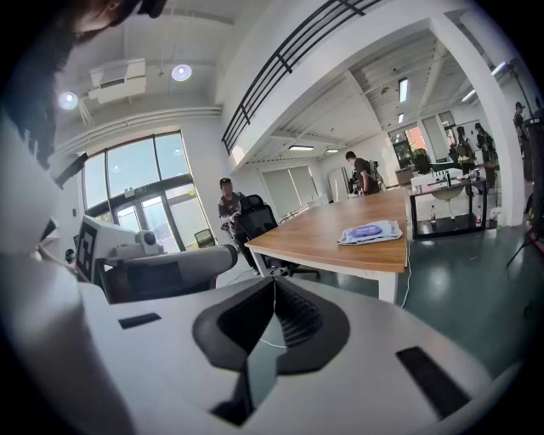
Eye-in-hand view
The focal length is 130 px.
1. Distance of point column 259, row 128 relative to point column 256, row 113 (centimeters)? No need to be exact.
58 centimeters
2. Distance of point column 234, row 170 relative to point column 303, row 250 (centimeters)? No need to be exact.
391 centimeters
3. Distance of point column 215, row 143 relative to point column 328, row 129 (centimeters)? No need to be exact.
380 centimeters
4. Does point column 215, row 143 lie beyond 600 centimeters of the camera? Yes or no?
no
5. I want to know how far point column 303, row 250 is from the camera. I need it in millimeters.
548 millimeters
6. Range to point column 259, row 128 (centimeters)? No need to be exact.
239 centimeters
